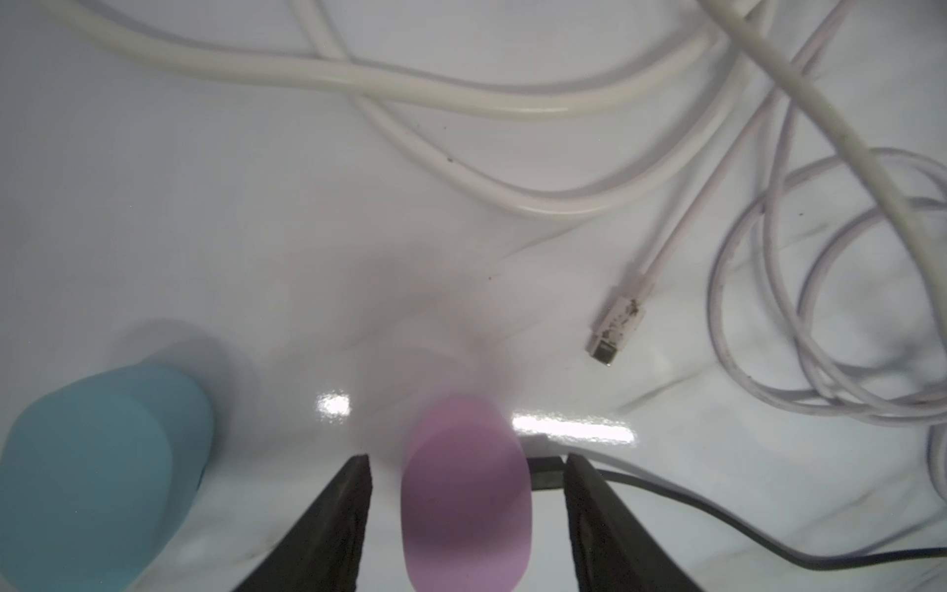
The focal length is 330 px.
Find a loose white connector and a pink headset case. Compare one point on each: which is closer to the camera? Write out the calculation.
Loose white connector: pixel (616, 328), depth ≈ 12.1 cm
Pink headset case: pixel (464, 493), depth ≈ 9.3 cm
Comparison: 9.3 < 12.1
Answer: pink headset case
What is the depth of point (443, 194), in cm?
10.9
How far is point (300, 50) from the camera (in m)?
0.099
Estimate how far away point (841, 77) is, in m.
0.121
